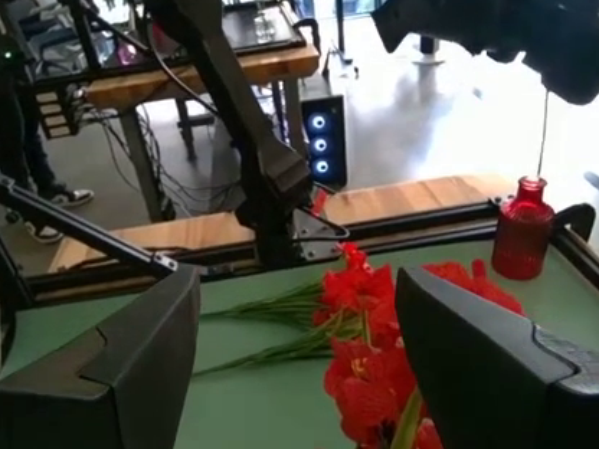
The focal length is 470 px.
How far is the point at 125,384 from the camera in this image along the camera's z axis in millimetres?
60

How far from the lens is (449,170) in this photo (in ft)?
8.23

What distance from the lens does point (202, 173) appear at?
256.5cm

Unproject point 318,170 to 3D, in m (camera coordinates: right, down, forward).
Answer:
(0.093, -0.272, 2.356)

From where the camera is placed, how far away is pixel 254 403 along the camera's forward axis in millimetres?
491

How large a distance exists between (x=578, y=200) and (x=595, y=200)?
0.07m

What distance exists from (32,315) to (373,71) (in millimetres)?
3736

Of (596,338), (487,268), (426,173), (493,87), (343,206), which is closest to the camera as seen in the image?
(596,338)

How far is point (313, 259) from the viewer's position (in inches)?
26.13

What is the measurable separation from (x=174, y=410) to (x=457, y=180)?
79.5cm

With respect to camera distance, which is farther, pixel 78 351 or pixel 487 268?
pixel 487 268

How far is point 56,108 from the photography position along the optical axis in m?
1.58

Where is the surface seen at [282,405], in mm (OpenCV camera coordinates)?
(-18, 186, 488)

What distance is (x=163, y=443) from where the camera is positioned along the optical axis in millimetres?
78

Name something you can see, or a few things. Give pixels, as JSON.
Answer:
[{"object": "red blooms", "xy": [367, 346]}]

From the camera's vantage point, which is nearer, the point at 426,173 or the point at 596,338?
the point at 596,338

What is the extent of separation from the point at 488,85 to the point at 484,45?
3.37 metres

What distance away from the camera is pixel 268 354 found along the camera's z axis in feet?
1.75
